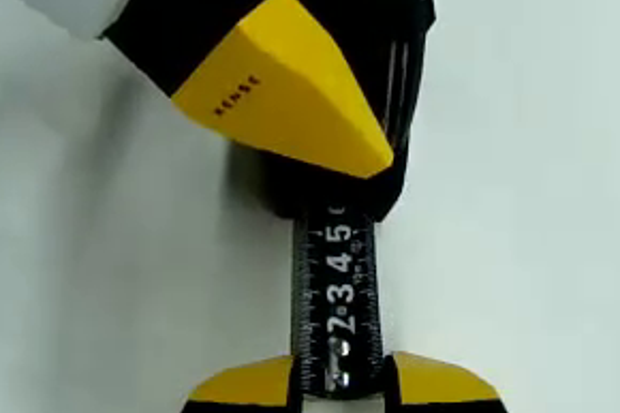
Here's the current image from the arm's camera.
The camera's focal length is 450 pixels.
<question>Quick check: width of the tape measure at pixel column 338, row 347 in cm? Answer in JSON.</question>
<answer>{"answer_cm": 2.3}</answer>
